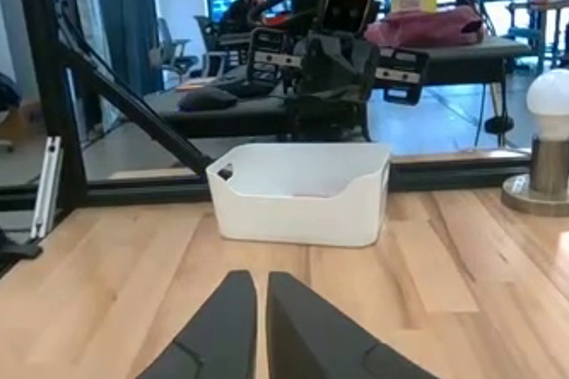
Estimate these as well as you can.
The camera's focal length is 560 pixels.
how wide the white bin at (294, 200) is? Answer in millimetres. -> around 184 millimetres
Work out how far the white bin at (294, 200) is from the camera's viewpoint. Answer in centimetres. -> around 59.0 centimetres
